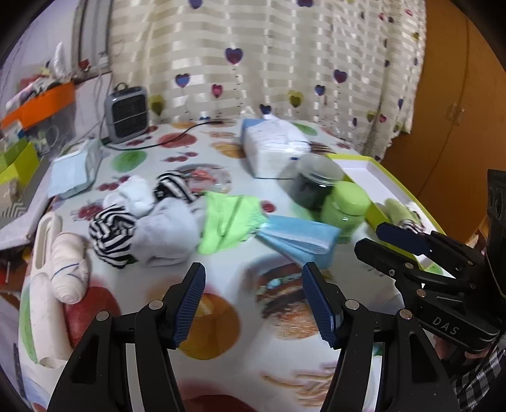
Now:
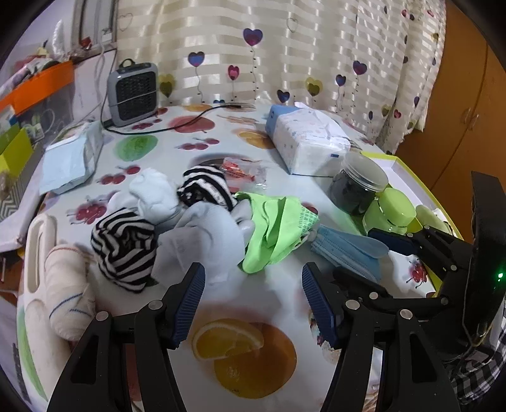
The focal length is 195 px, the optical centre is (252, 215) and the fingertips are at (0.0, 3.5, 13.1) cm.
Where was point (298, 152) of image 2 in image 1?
[258, 158]
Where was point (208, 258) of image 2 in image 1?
[171, 239]
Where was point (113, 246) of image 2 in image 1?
[105, 231]
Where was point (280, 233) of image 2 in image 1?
[233, 223]
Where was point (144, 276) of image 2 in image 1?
[126, 254]
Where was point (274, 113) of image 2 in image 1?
[244, 126]
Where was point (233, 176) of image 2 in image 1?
[200, 179]
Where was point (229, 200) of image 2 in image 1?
[186, 194]
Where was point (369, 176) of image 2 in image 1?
[322, 172]
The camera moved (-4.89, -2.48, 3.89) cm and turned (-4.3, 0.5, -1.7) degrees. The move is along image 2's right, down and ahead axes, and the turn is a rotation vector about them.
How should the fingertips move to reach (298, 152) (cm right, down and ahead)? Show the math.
Match in image 1: (258, 158)
Lens distortion: small
Without the rotation = (258, 158) rotated by (4.3, -0.5, 1.7) degrees = (258, 142)
Parallax in x = 258 - 298 = -40 px
Pixels from centre = 258 - 252 = 6 px
Depth = (focal length * move right - pixels from centre * move ahead) / parallax = (195 * (-4.89) - 6 * 3.89) / (-40) = (-953.55 - 23.34) / (-40) = -976.89 / (-40) = 24.4 cm
Right of the camera: about 6.1 cm
Down from the camera: about -8.3 cm
Offset = (right, down, depth) - fingertips = (6.1, -8.3, 24.4) - (0.0, 3.5, 13.1) = (6.1, -11.8, 11.3) cm
Would the fingertips close on that exact spot? no
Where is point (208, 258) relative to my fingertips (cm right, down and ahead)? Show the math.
Match in image 1: (171, 239)
Lens distortion: too large to triangulate
Depth by eye: about 13.1 cm
Right of the camera = (x - centre x) * depth / focal length = (208 - 252) * 13.1 / 195 = -3.0 cm
Down from the camera = (y - centre y) * depth / focal length = (258 - 215) * 13.1 / 195 = 2.9 cm
Offset = (right, down, depth) - fingertips = (-3.0, 2.9, 13.1) - (0.0, 3.5, 13.1) = (-3.0, -0.6, 0.0) cm
Would the fingertips close on that exact spot? maybe
